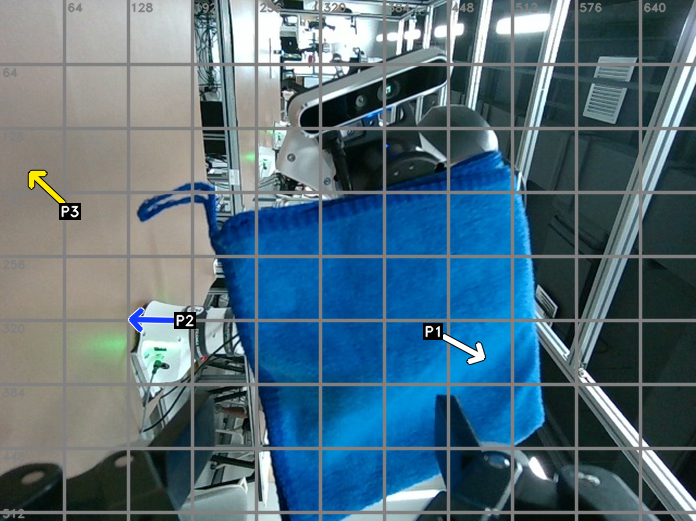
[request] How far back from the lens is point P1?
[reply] About 6.4 in.
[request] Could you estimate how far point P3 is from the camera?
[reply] About 23.3 in.
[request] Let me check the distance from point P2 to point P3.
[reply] About 16.2 in.
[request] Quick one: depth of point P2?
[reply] About 36.1 in.
